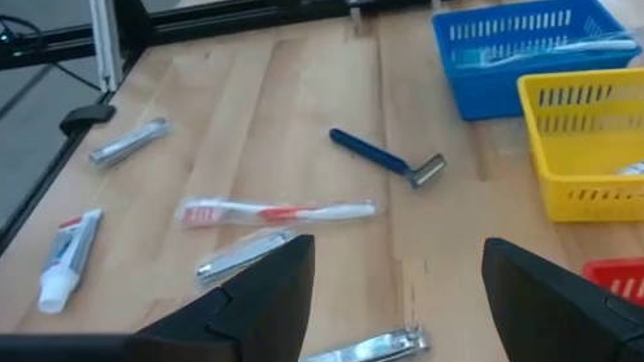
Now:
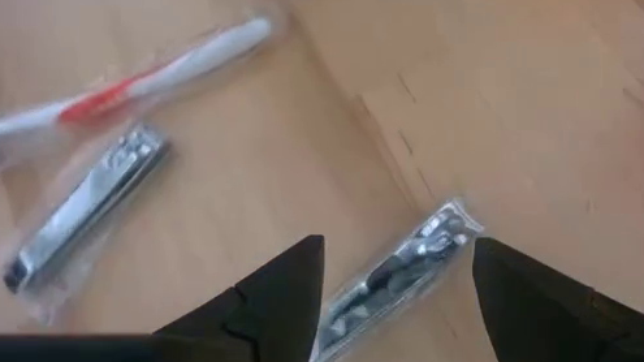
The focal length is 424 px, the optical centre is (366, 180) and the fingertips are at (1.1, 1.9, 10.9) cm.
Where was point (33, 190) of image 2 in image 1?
[230, 239]
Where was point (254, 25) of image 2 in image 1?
[367, 207]
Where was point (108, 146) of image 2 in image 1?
[275, 233]
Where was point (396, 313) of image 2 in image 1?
out of view
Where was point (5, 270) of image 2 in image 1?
[199, 268]
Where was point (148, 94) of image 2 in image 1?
[304, 218]
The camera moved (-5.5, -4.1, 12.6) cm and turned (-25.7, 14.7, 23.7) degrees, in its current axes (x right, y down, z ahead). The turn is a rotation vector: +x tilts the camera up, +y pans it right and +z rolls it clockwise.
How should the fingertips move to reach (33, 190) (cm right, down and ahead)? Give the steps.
Match in image 1: (230, 239)
Lens distortion: small
Corrected for the turn = (230, 239) rotated by (25.7, -14.7, -23.7) degrees = (96, 127)
Shift in x = 96 - 33 = 63 px
Pixels from centre = 96 - 366 = -270 px
Depth = (focal length * move right - pixels from centre * move ahead) / shift = (424 * (-5.5) - (-270) * 12.6) / 63 = (-2332 - (-3402)) / 63 = 1070 / 63 = 17.0 cm
Right of the camera: about -13.6 cm
Down from the camera: about 0.4 cm
From the fingertips = (right, down, depth) - fingertips = (-13.6, 0.4, 17.0) - (1.1, 1.9, 10.9) = (-14.7, -1.5, 6.1) cm
Between the fingers? no
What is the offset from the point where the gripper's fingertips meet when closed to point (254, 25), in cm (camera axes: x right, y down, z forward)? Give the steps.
Match in image 1: (367, 207)
Lens distortion: small
Corrected for the turn = (367, 207) rotated by (25.7, -14.7, -23.7) degrees = (223, 32)
Shift in x = 223 - 254 = -31 px
Pixels from centre = 223 - 366 = -143 px
Depth = (focal length * move right - pixels from centre * move ahead) / shift = (424 * (-5.5) - (-143) * 12.6) / (-31) = (-2332 - (-1801.8)) / (-31) = -530.2 / (-31) = 17.1 cm
Right of the camera = (x - centre x) * depth / focal length = (254 - 366) * 17.1 / 424 = -4.5 cm
Down from the camera = (y - centre y) * depth / focal length = (25 - 180) * 17.1 / 424 = -6.3 cm
From the fingertips = (right, down, depth) - fingertips = (-4.5, -6.3, 17.1) - (1.1, 1.9, 10.9) = (-5.6, -8.2, 6.2) cm
Between the fingers? no
